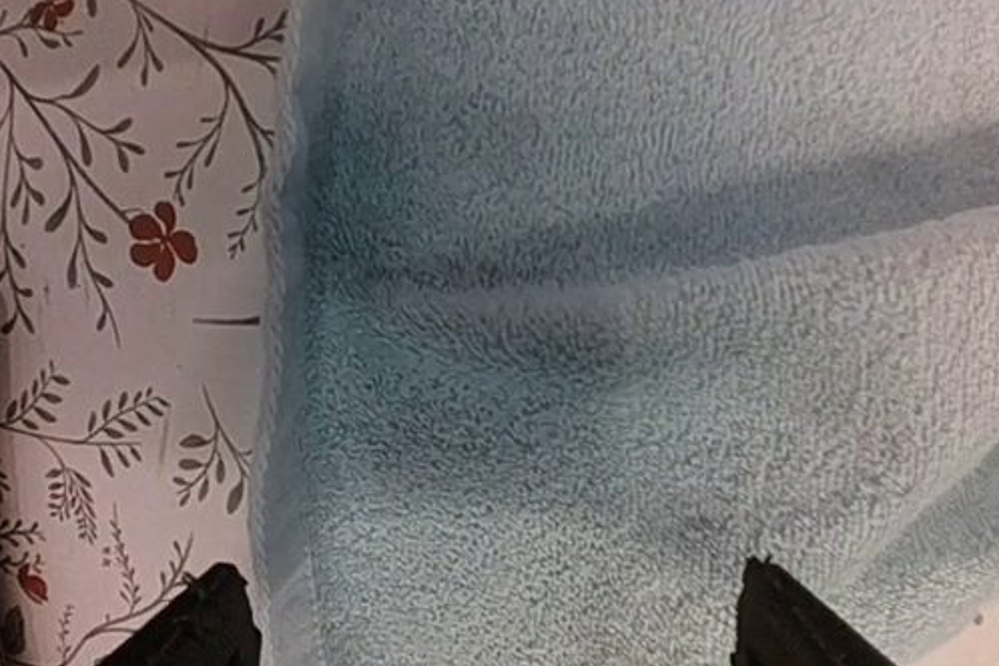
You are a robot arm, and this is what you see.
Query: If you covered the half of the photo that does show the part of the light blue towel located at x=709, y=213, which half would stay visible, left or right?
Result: left
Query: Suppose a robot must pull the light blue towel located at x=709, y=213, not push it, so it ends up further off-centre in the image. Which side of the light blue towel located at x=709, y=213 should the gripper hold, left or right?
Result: right
